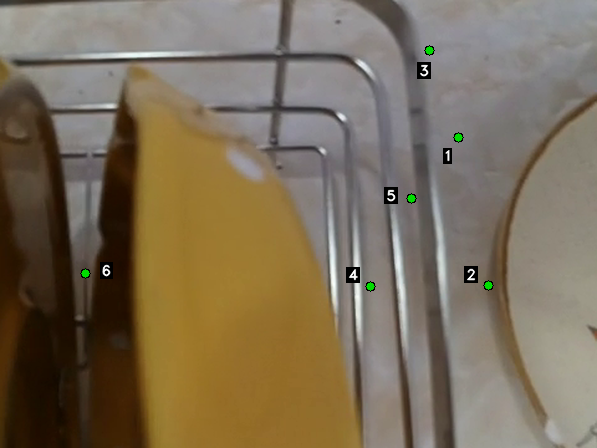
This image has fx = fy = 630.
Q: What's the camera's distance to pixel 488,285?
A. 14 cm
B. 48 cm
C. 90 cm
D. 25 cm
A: D. 25 cm
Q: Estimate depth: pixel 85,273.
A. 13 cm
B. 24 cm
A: B. 24 cm
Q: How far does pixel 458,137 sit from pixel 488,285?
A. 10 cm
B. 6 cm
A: B. 6 cm
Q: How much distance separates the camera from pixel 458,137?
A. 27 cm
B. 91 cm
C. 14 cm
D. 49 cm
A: A. 27 cm
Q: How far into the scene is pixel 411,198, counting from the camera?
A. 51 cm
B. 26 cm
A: B. 26 cm
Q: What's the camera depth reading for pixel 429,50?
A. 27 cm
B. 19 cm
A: A. 27 cm
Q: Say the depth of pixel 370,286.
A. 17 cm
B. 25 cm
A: B. 25 cm
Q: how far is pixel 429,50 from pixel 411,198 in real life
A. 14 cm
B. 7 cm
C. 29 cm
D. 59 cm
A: B. 7 cm
